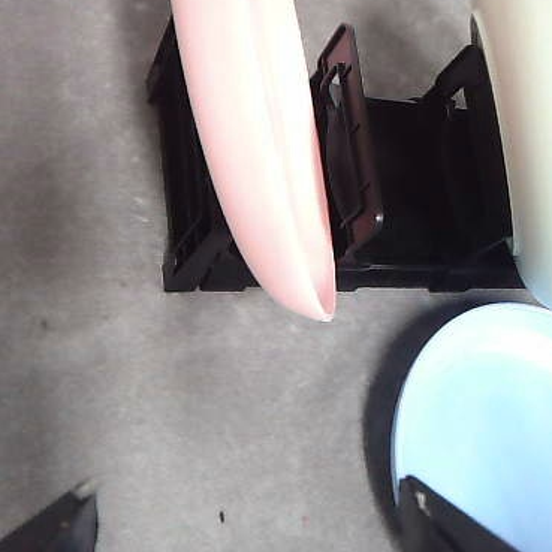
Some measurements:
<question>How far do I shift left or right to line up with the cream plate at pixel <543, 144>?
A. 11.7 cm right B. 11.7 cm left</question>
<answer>A. 11.7 cm right</answer>
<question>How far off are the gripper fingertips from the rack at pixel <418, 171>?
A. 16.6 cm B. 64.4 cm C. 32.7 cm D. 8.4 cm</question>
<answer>C. 32.7 cm</answer>
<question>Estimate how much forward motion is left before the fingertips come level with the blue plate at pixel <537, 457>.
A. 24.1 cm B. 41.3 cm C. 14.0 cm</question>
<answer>A. 24.1 cm</answer>
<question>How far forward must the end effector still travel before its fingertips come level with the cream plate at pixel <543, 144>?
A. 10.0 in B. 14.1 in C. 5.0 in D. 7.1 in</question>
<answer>D. 7.1 in</answer>
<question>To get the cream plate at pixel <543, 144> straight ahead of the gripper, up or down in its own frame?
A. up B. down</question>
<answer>A. up</answer>
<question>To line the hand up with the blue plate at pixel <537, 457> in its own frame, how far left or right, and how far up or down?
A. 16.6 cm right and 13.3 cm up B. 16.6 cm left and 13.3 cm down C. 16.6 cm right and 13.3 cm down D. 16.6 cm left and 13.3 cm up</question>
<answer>C. 16.6 cm right and 13.3 cm down</answer>
